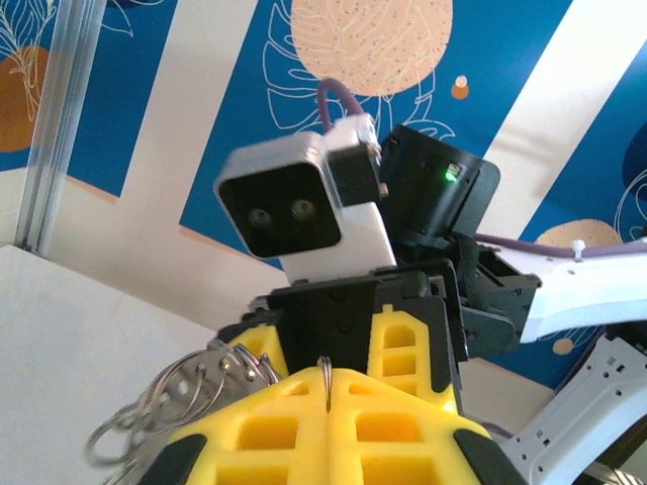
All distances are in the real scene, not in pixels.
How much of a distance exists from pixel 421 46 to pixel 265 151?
21.18 inches

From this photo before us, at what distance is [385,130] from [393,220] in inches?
17.23

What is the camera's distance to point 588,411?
39.0cm

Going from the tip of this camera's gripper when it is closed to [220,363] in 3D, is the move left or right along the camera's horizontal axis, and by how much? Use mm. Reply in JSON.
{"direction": "left", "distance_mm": 36}

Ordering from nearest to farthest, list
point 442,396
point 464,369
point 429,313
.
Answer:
1. point 442,396
2. point 429,313
3. point 464,369

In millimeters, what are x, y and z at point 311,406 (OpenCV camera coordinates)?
(-2, 30, 72)

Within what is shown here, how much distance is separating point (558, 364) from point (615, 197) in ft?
1.05

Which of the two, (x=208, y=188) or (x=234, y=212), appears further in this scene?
(x=208, y=188)

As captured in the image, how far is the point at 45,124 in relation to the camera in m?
0.63

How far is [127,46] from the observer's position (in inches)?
24.09

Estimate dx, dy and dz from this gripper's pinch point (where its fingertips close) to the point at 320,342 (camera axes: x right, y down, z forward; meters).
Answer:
(-0.003, 0.009, 0.081)

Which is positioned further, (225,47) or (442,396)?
(225,47)

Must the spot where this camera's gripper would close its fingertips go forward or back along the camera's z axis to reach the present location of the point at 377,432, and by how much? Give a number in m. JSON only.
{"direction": "back", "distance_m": 0.021}

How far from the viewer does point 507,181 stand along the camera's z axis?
25.33 inches

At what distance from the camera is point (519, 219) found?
2.169ft

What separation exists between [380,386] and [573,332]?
78.7cm

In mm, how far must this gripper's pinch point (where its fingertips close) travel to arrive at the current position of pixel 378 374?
31

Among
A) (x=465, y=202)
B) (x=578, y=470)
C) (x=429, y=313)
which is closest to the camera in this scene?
(x=429, y=313)

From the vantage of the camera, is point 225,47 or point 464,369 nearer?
point 225,47

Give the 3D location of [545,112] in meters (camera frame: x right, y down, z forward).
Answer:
(0.342, -0.200, 0.609)

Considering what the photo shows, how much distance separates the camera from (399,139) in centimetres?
22.8

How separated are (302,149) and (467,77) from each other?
556 mm

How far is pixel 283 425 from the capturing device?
0.07 meters

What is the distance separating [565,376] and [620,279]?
55.5 cm

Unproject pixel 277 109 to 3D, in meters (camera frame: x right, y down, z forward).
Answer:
(-0.074, -0.210, 0.629)

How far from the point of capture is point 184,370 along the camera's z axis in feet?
0.44

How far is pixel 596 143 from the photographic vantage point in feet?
2.03
